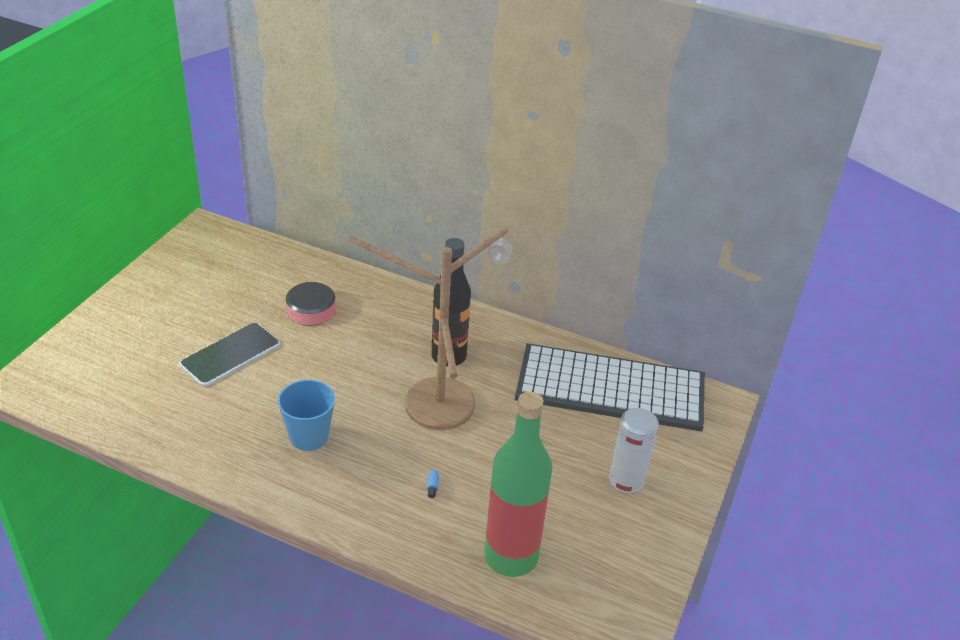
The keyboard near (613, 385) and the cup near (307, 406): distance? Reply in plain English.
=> Roughly 0.49 m in a straight line.
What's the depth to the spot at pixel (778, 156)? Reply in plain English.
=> I'd estimate 1.66 m.
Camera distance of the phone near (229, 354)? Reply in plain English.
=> Around 1.71 m.
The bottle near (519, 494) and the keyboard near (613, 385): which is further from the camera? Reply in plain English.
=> The keyboard, I'd say.
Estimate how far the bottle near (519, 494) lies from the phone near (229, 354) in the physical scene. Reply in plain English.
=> Somewhere around 0.63 m.
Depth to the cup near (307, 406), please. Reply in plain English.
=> The camera is 1.60 m from the cup near (307, 406).
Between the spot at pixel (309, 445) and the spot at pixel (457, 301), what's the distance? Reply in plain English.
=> My estimate is 0.32 m.
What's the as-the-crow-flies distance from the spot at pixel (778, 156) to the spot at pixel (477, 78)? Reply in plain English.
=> Just about 0.52 m.
